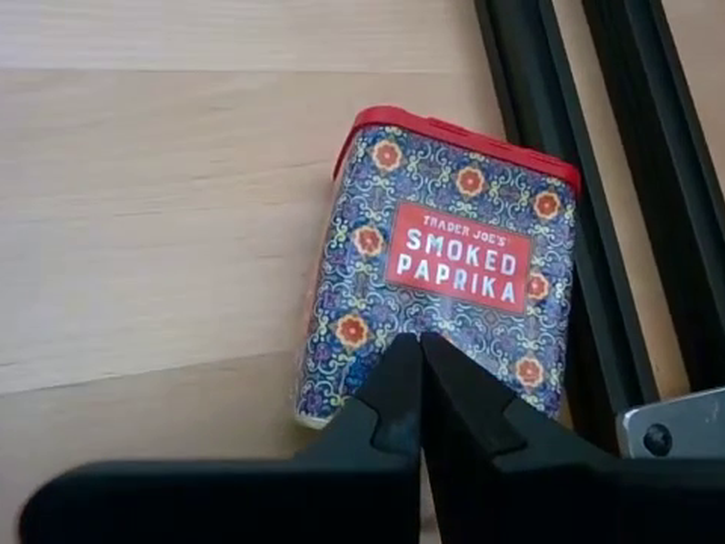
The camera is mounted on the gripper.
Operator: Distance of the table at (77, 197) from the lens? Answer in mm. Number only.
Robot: 147
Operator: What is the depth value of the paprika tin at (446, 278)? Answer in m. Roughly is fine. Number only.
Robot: 0.12
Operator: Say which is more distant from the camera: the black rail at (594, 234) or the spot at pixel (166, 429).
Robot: black rail at (594, 234)
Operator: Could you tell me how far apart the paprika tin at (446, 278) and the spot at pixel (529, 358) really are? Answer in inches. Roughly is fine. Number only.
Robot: 1
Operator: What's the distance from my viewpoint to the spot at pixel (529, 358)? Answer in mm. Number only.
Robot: 120
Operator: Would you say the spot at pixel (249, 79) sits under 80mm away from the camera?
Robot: Nope.
